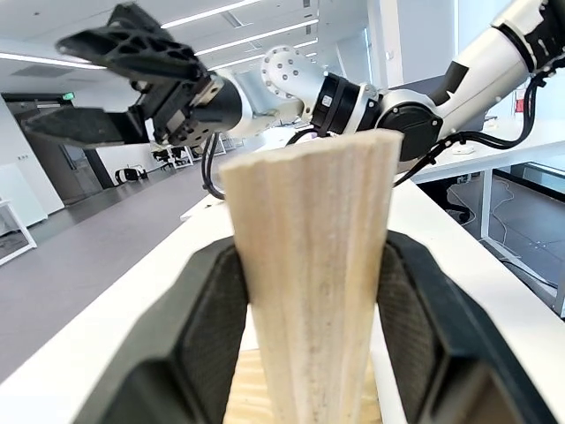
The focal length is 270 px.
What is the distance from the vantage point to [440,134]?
0.994 ft

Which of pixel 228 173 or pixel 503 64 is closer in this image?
pixel 228 173

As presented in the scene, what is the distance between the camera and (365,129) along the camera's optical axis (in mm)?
299

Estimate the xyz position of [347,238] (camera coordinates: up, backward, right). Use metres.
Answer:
(-0.003, -0.072, 0.013)

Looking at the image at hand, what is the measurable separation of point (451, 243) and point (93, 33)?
0.484 metres

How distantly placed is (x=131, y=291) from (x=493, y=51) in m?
0.639

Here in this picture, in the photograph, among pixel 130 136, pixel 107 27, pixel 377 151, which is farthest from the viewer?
pixel 130 136

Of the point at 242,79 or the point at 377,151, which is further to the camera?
the point at 242,79

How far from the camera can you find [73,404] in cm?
30.6

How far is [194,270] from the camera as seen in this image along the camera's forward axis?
69mm

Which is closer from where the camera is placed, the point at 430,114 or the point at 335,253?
the point at 335,253

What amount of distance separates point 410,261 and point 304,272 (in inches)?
1.10

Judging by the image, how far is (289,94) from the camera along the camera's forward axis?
294mm

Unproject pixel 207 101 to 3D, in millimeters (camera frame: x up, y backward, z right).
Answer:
(112, -241, -83)

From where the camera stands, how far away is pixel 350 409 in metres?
0.099

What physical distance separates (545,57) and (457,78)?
0.076m

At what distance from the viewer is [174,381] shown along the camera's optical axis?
0.055 meters

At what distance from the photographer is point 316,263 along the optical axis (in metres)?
0.073

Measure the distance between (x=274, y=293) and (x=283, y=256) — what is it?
13 millimetres

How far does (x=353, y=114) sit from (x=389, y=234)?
0.247m

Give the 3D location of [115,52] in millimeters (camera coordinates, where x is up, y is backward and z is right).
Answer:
(95, -146, -101)

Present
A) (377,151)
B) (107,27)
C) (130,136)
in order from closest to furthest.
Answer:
(377,151) → (107,27) → (130,136)

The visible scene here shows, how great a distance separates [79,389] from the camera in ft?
1.064
